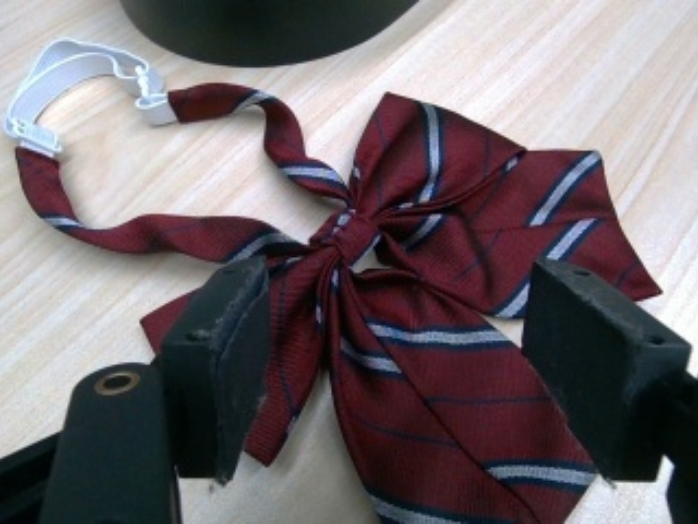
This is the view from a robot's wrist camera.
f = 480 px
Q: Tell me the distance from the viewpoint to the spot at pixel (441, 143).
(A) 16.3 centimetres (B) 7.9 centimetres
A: A
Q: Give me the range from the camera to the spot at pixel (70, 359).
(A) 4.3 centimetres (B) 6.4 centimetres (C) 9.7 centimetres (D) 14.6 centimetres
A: D
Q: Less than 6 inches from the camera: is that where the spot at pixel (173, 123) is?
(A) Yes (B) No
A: B
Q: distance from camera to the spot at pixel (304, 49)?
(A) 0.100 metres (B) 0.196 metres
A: B
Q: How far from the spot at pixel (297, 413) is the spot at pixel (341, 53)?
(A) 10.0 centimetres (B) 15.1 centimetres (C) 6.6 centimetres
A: B
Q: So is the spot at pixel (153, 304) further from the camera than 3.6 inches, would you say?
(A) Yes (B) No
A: A
